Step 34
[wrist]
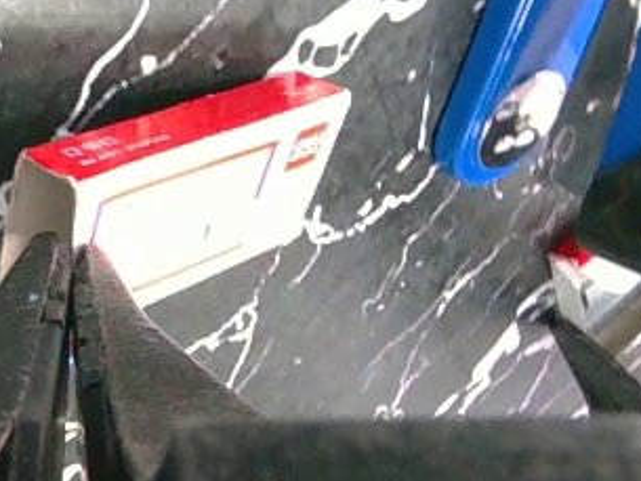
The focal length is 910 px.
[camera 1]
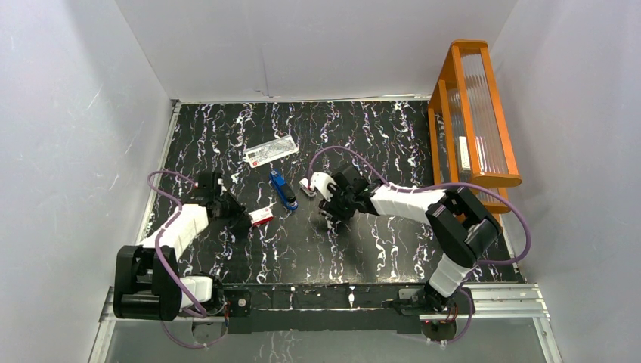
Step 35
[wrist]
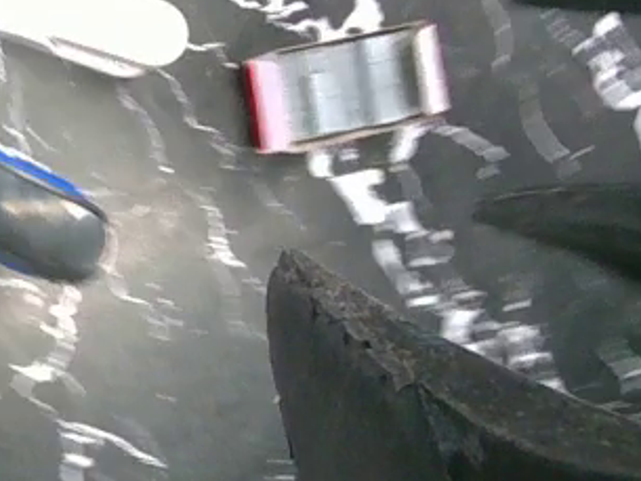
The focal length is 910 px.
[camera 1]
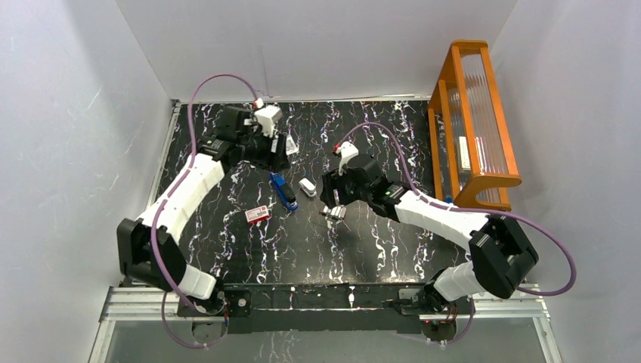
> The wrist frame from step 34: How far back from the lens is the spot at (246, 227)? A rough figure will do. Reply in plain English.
By my estimate, the spot at (246, 227) is 18 centimeters from the camera.
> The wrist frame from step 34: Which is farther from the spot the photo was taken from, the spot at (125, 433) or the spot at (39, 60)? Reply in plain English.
Between the spot at (125, 433) and the spot at (39, 60), the greater distance from the camera belongs to the spot at (39, 60).
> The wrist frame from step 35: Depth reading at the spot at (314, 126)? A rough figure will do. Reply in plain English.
The camera's distance to the spot at (314, 126) comes out to 36 centimeters.
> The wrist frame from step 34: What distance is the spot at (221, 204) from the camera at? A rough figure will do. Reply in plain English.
The depth of the spot at (221, 204) is 17 centimeters.
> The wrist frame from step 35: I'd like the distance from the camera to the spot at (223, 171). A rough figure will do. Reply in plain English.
From where the picture was taken, the spot at (223, 171) is about 35 centimeters away.
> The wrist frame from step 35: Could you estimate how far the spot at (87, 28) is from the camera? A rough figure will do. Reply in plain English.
The spot at (87, 28) appears at a camera distance of 28 centimeters.
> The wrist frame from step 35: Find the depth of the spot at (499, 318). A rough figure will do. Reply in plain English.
The range from the camera to the spot at (499, 318) is 43 centimeters.
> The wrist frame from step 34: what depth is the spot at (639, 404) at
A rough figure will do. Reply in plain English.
In camera coordinates, the spot at (639, 404) has a depth of 35 centimeters.
